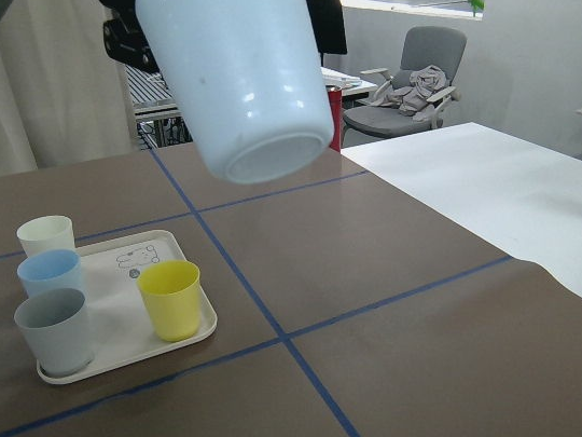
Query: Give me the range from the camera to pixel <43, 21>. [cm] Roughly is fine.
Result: 156 cm
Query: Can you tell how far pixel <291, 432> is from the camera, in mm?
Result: 511 mm
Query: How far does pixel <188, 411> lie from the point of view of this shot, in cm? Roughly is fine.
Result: 54 cm
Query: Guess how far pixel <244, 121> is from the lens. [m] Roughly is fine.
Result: 0.26 m
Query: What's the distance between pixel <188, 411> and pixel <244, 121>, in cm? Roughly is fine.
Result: 39 cm
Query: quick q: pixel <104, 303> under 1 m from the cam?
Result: yes
